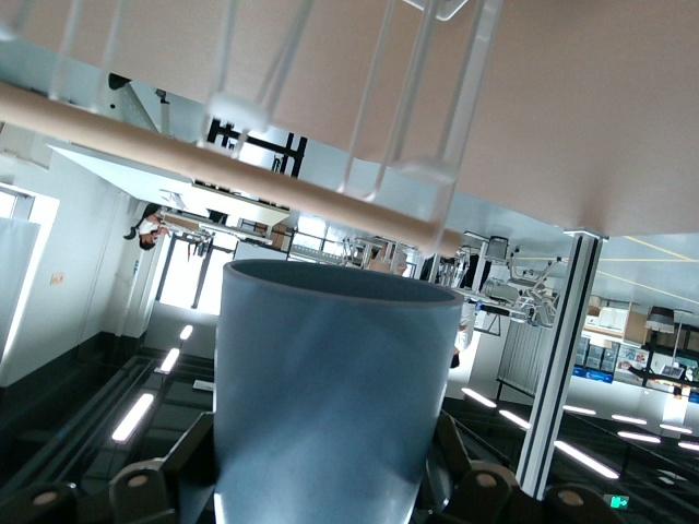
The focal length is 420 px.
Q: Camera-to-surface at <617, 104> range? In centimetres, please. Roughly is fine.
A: roughly 35 cm
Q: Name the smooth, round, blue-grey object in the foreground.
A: A cup
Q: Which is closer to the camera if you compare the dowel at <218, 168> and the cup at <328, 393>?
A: the cup
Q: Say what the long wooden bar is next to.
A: The long wooden bar is next to the white wires and the blue-grey cup.
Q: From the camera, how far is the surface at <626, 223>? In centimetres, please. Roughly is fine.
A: roughly 65 cm
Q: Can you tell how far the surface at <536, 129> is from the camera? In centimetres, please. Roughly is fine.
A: roughly 43 cm
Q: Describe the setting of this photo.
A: It is a large indoor workspace with a dark ceiling, strip lights and equipment in the background, seen upside down.
